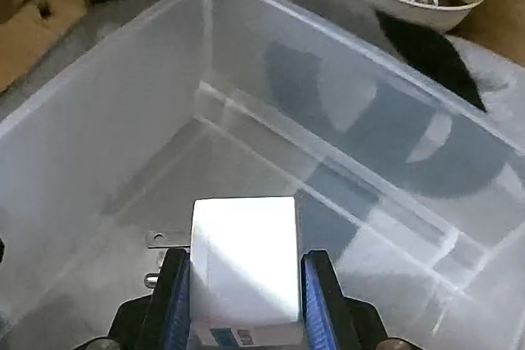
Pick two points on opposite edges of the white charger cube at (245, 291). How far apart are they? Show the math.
Real span ≈ 4.1 cm
Edge pixels: (242, 198), (247, 346)
Span in pixels = √((247 − 242)² + (346 − 198)²) = 148 px
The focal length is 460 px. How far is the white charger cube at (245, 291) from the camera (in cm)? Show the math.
Distance from the camera = focal length × real span / span in pixels = 460 × 4.1 / 148 = 12.7 cm
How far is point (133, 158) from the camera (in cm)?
19.1
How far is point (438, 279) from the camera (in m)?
0.18
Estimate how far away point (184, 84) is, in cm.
19.6
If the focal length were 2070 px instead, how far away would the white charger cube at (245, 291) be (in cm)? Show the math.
Distance from the camera = focal length × real span / span in pixels = 2070 × 4.1 / 148 = 57.3 cm
